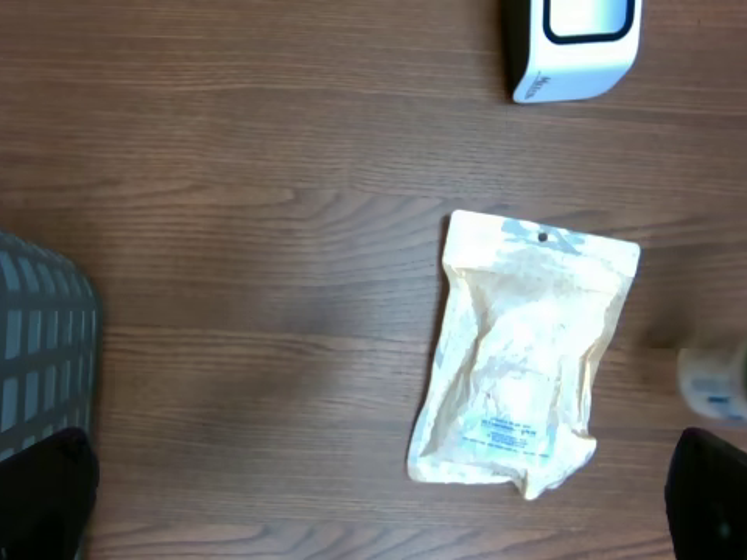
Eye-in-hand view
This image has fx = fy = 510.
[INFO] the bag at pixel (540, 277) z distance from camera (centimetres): 42
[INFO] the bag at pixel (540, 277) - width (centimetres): 13
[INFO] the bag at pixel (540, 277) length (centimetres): 22
